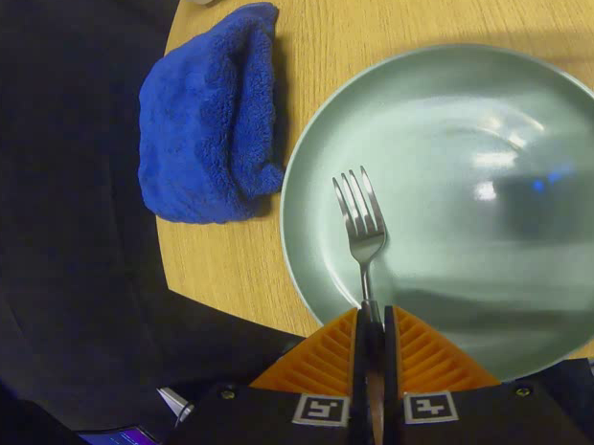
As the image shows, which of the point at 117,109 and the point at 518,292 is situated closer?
the point at 518,292

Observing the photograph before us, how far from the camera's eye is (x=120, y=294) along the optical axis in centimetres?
44.8

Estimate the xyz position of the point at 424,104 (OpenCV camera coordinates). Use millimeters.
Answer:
(68, -75, 151)

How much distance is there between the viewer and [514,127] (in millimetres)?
122

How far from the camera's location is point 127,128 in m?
0.531

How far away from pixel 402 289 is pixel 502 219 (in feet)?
0.246

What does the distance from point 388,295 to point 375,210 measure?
6.1 cm

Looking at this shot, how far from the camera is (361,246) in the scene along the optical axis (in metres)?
0.182

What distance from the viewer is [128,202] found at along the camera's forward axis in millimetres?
502

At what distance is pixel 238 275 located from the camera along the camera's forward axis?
0.290 m

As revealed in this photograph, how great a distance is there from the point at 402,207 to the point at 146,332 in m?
0.483

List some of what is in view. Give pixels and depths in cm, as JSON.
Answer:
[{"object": "plate", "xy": [523, 121], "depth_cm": 11.8}]

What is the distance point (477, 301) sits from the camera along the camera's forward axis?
0.148 metres

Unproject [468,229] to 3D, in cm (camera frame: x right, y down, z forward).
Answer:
(9.1, 0.6, 15.0)

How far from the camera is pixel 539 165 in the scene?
4.65 inches

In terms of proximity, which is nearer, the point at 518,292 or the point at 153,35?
the point at 518,292

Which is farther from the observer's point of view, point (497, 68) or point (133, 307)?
point (133, 307)
